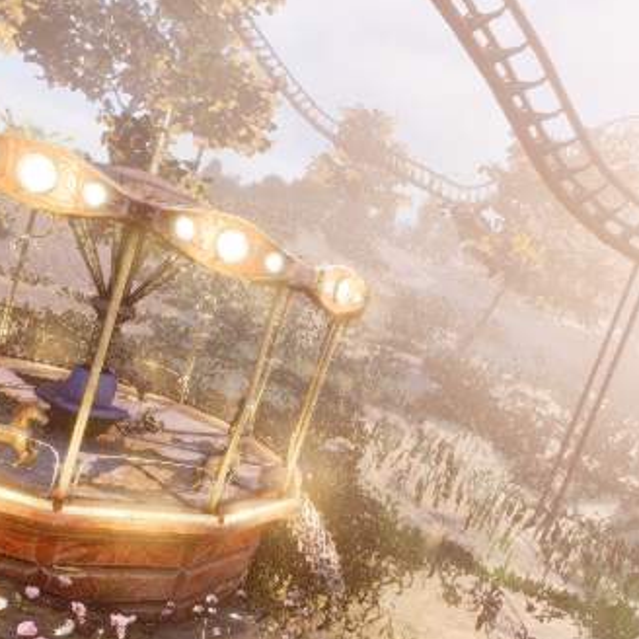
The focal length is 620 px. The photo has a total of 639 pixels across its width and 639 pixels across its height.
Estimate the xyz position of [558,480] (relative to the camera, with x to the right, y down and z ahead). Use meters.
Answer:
(10.04, 6.77, 24.56)

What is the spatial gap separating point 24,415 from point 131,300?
10.8ft

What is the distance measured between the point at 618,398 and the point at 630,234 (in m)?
31.5

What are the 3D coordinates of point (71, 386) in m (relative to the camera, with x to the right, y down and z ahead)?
(-4.03, 1.20, 10.66)

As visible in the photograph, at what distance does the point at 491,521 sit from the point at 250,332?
15.9 meters

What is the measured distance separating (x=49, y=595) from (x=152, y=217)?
4.76m

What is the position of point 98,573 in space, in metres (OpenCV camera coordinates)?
(-2.84, 3.33, 7.96)

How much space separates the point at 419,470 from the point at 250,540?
11.0 m

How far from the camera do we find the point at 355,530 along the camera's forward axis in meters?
13.2

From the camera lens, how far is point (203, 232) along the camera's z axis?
7440 millimetres

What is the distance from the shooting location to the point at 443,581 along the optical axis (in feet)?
36.9

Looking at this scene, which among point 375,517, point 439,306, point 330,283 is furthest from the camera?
point 439,306

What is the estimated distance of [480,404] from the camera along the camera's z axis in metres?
31.7

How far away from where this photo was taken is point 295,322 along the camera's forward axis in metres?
35.8

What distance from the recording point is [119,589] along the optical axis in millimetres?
8109

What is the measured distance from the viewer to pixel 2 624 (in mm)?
6675

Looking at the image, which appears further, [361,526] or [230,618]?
[361,526]

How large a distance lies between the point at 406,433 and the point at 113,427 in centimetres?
1576

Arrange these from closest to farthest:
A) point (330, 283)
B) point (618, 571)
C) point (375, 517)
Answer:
1. point (330, 283)
2. point (375, 517)
3. point (618, 571)

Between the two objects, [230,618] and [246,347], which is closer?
[230,618]

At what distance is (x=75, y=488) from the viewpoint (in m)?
7.46

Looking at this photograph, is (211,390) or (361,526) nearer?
(361,526)

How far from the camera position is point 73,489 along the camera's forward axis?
7447mm
